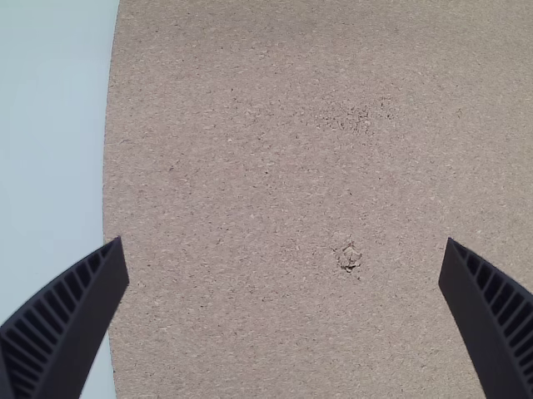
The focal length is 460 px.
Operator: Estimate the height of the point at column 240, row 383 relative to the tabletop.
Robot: 0.000 metres
